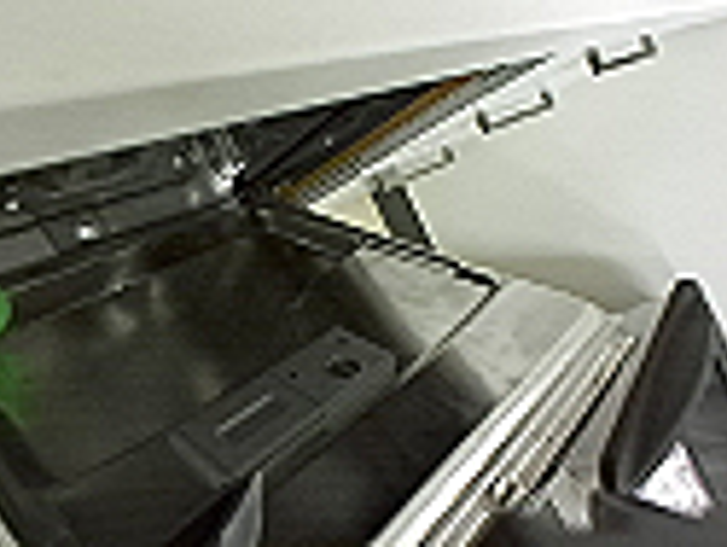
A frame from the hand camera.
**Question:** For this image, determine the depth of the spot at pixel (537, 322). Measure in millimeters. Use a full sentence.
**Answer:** The range from the camera to the spot at pixel (537, 322) is 555 mm.

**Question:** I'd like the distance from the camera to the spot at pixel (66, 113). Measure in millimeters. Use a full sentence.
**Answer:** From the lens, the spot at pixel (66, 113) is about 125 mm away.

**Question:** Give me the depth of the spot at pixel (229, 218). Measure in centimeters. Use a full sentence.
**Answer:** The spot at pixel (229, 218) is at a depth of 86.3 cm.

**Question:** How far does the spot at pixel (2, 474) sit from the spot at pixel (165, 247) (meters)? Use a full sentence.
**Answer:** The Euclidean distance from the spot at pixel (165, 247) to the spot at pixel (2, 474) measures 0.437 m.

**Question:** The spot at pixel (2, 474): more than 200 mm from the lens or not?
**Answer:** Yes

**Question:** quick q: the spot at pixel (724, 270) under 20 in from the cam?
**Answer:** No

